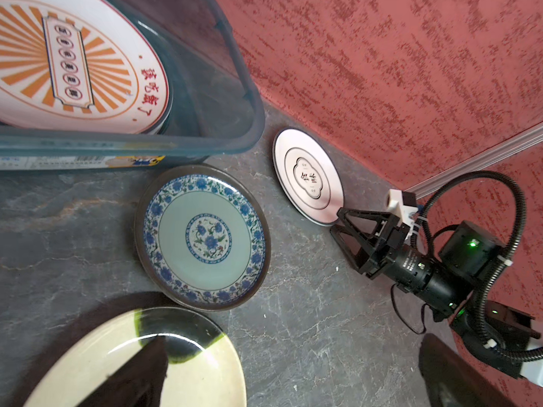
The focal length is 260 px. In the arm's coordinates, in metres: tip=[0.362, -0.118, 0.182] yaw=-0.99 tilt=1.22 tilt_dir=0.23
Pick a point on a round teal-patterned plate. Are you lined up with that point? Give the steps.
Round teal-patterned plate: at (201, 229)
Spot straight below the gripper: (137, 378)
Error right in the image ≈ 0.023 m
Error up in the image ≈ 0.127 m
Image right, in the arm's axes = (cos(yaw), sin(yaw)) = (cos(-0.99), sin(-0.99)) = (0.549, -0.836)
Image up, in the arm's axes = (-sin(yaw), cos(yaw)) = (0.836, 0.549)
Move = error right · image right + error up · image up = 0.023 · (0.549, -0.836) + 0.127 · (0.836, 0.549) = (0.119, 0.050) m
Goal = tip + move = (0.362, -0.118) + (0.119, 0.050) = (0.481, -0.068) m
Distance to move = √(0.119² + 0.050²) = 0.129 m
Lined up (within 0.02 m)? 0.129 ≥ 0.02, so no
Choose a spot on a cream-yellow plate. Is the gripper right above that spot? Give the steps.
Cream-yellow plate: at (203, 391)
Spot straight below the gripper: (137, 378)
Error right in the image ≈ 0.055 m
Error up in the image ≈ -0.007 m
Image right, in the arm's axes = (cos(yaw), sin(yaw)) = (cos(-0.99), sin(-0.99)) = (0.549, -0.836)
Image up, in the arm's axes = (-sin(yaw), cos(yaw)) = (0.836, 0.549)
Move = error right · image right + error up · image up = 0.055 · (0.549, -0.836) + (-0.007) · (0.836, 0.549) = (0.024, -0.050) m
Goal = tip + move = (0.362, -0.118) + (0.024, -0.050) = (0.386, -0.168) m
Distance to move = √(0.024² + (-0.050)²) = 0.055 m
Lined up (within 0.02 m)? 0.055 ≥ 0.02, so no
